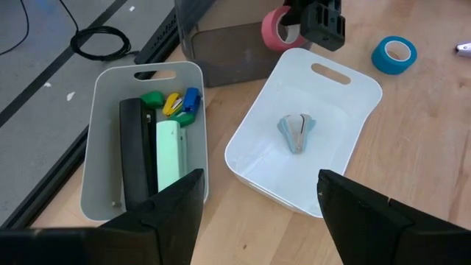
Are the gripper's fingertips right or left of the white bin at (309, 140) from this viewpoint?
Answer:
left
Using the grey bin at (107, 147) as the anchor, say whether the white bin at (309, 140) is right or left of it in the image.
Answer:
right
